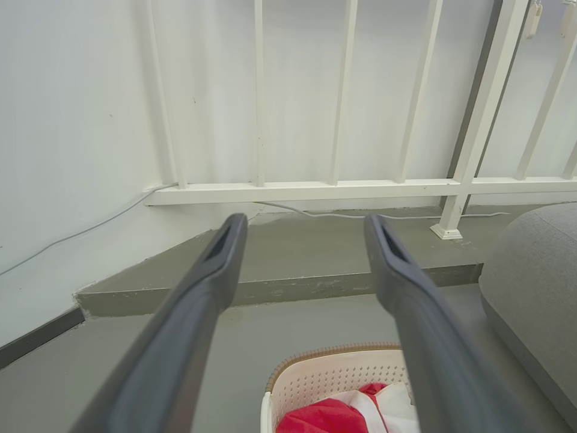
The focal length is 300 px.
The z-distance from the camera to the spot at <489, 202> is 1.08 m.
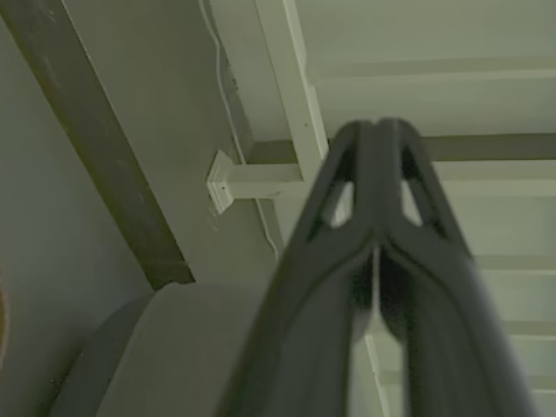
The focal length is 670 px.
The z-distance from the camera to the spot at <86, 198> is 0.84 m.
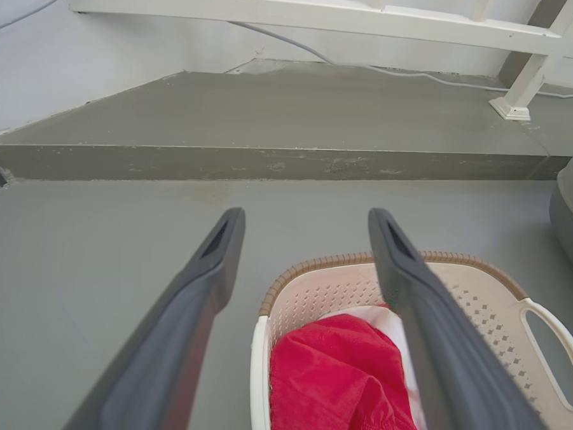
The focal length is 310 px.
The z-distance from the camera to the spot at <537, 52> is 0.56 m.
